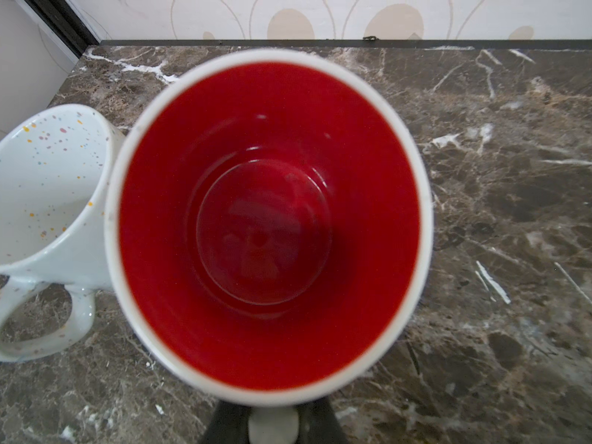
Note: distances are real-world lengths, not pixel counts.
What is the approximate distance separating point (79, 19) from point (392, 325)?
0.519m

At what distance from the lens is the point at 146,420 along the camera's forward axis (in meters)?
0.157

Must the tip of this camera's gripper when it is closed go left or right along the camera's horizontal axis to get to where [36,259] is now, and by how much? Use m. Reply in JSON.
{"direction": "left", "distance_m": 0.104}

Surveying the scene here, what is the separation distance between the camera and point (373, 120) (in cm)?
7.5

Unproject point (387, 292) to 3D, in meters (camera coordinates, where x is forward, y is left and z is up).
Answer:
(0.075, -0.026, -0.019)

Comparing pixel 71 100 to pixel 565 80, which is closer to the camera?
pixel 565 80

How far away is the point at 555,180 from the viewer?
18.2 cm

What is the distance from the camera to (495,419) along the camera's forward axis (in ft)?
0.465

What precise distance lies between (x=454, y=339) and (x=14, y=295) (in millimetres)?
235

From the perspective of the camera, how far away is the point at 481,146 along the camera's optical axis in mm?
196

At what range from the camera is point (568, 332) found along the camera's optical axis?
152mm

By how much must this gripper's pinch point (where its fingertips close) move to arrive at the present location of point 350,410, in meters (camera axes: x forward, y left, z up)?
(0.054, -0.041, -0.053)

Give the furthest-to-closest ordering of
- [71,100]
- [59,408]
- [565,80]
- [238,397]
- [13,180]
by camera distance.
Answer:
[71,100] > [565,80] > [59,408] > [13,180] > [238,397]

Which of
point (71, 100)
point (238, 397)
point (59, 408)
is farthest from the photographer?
point (71, 100)

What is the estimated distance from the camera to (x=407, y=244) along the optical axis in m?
0.074

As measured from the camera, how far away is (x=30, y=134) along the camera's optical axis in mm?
132

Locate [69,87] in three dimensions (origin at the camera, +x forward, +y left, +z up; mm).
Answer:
(293, 293, 162)

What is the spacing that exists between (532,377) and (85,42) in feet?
1.912

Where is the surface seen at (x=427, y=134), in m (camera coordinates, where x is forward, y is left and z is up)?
(0.205, -0.103, 0.065)

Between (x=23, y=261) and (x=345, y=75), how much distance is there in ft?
0.485

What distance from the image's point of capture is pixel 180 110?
0.216ft

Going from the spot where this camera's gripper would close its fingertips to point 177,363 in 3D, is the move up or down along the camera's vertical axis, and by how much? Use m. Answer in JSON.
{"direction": "up", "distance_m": 0.018}

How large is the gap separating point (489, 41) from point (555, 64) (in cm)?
5.8

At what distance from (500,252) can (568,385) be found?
68 millimetres

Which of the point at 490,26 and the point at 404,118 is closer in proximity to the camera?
the point at 404,118

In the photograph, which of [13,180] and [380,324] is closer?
[380,324]

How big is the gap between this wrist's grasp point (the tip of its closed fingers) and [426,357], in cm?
10.7
